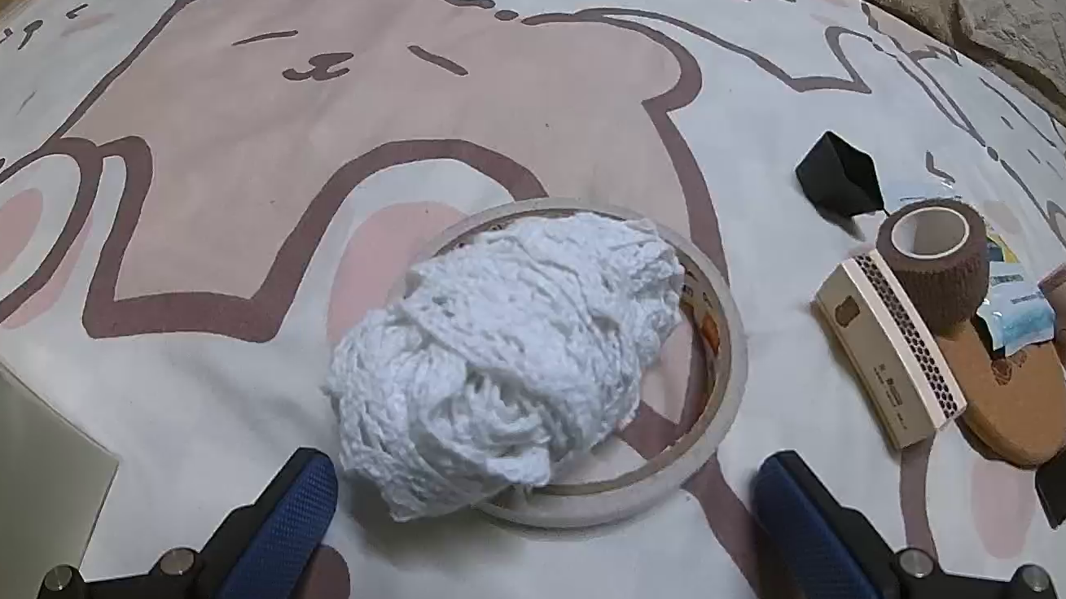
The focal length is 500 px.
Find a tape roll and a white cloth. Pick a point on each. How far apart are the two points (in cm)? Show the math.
Tape roll: pixel (931, 245), depth ≈ 12.7 cm
White cloth: pixel (515, 351), depth ≈ 7.1 cm
Offset across the image ≈ 13.4 cm
Depth offset = 12.7 - 7.1 = 5.6 cm
Straight-line distance = √(offset across the image² + depth offset²) = √(13.4² + 5.6²) = 14.5 cm
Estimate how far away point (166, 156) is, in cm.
14.2
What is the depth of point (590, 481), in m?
0.103
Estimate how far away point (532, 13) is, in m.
0.233
